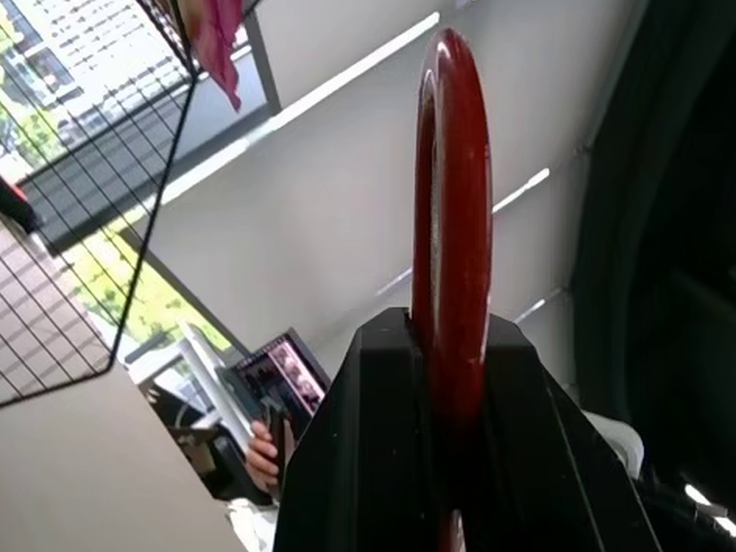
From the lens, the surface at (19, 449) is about 0.340 m away.
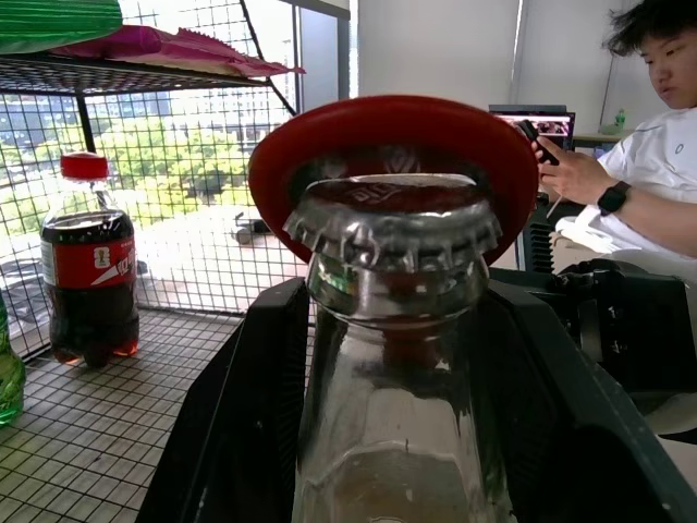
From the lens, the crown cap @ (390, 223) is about 0.067 m away.
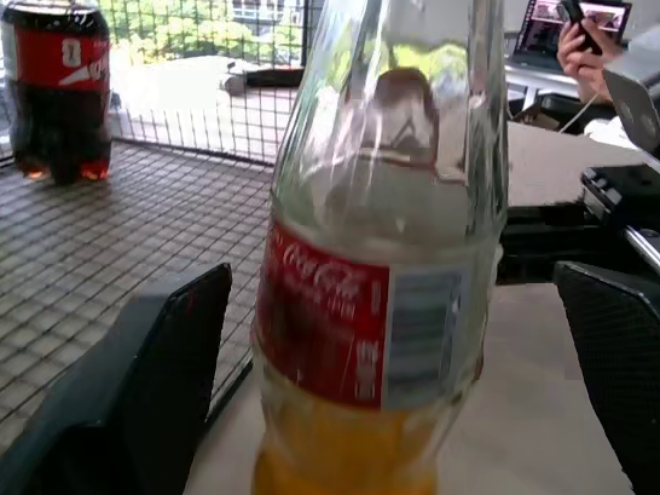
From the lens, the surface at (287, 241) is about 0.092 m away.
